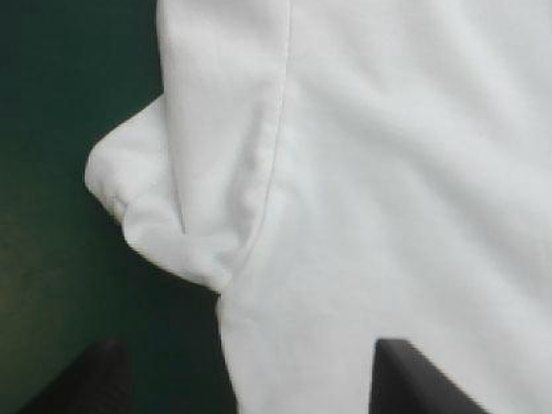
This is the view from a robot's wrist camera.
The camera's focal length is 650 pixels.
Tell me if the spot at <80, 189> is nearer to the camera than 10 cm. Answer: No
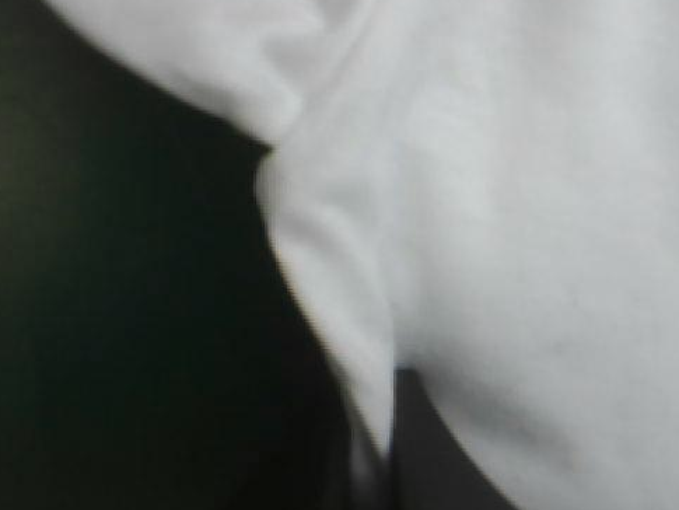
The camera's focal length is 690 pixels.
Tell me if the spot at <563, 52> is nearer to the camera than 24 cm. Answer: Yes
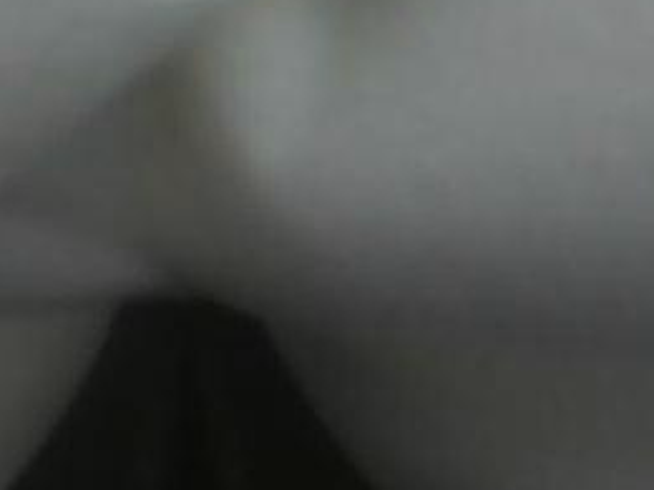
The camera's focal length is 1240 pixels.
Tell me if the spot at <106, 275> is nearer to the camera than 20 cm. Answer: Yes
